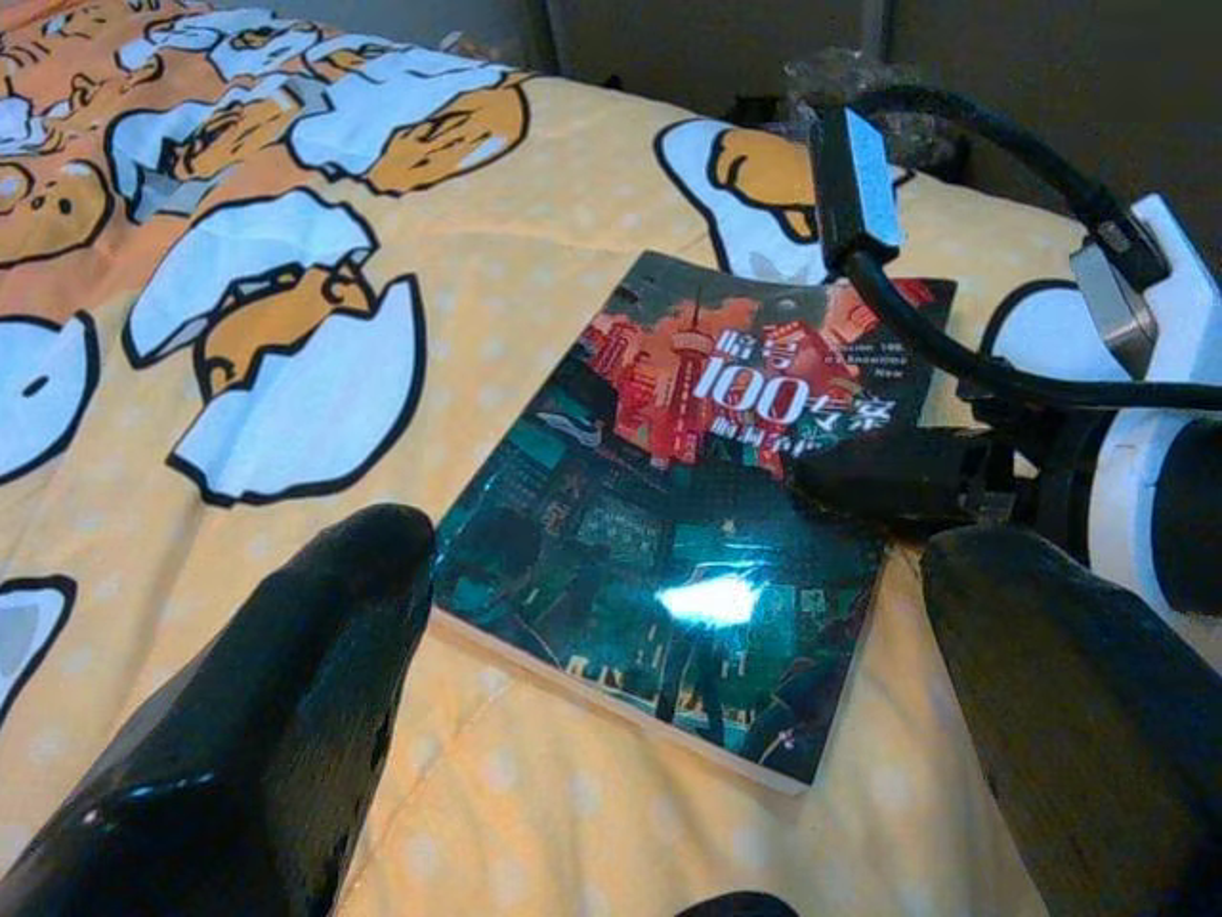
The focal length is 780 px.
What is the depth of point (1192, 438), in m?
0.167
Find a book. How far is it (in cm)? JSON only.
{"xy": [631, 545], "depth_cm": 26.0}
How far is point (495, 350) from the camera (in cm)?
33.0
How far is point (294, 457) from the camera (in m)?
0.310
